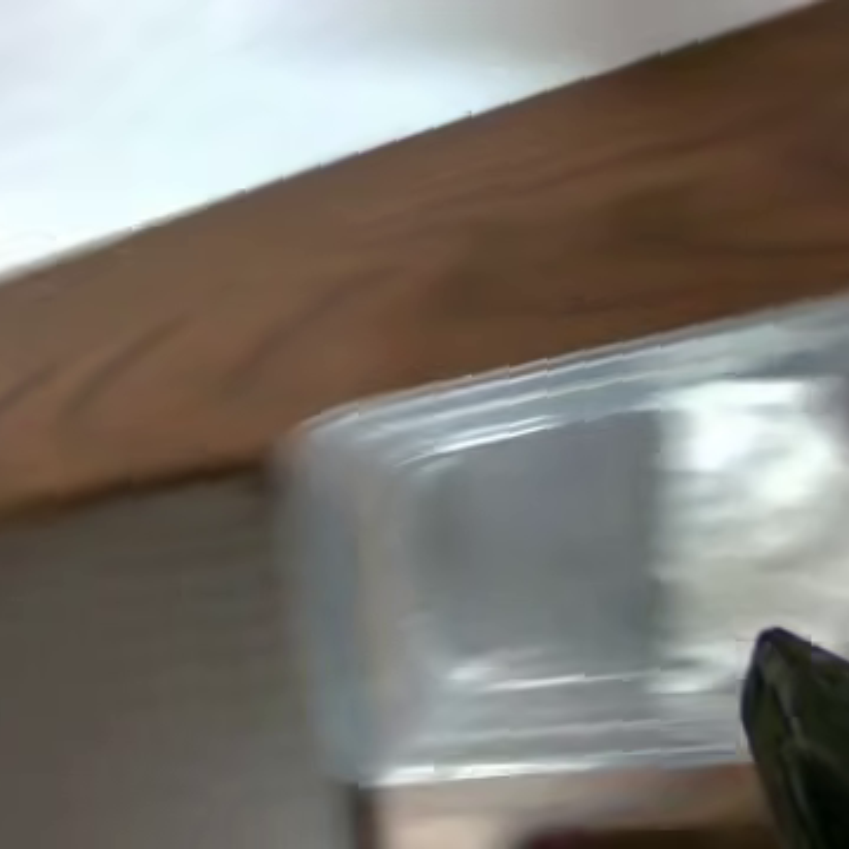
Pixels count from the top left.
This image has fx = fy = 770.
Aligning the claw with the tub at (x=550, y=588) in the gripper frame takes 89 millimeters right and 142 millimeters down.
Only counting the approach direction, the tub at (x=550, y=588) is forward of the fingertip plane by 214 millimeters.
